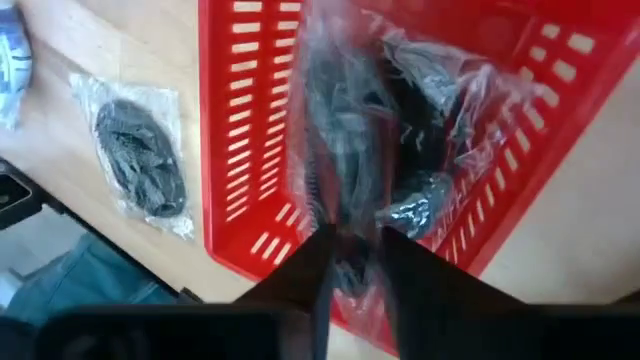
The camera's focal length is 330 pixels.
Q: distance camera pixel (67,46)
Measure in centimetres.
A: around 22.4 cm
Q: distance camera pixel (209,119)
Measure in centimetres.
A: around 11.8 cm
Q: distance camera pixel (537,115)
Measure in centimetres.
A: around 11.4 cm
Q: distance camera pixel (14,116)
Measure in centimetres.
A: around 30.1 cm
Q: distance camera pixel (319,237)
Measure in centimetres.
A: around 9.3 cm
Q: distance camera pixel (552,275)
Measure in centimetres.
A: around 15.3 cm
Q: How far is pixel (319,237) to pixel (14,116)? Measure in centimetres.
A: around 36.4 cm
